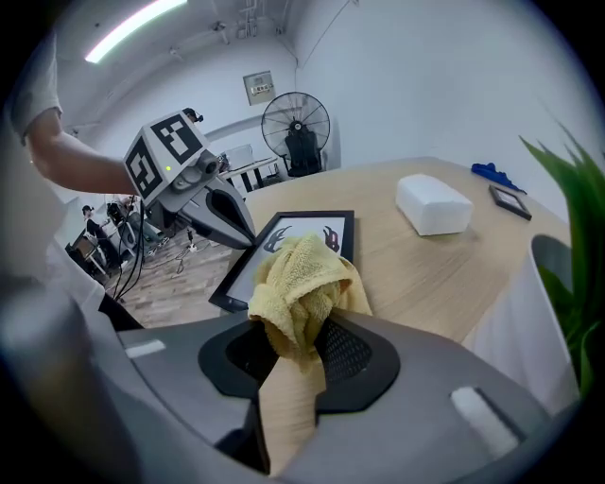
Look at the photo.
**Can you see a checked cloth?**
No.

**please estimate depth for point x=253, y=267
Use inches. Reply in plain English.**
Looks like 7.1 inches.

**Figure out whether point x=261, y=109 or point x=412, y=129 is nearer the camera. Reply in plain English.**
Closer: point x=412, y=129

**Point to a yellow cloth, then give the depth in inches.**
x=301, y=279, 3.3 inches

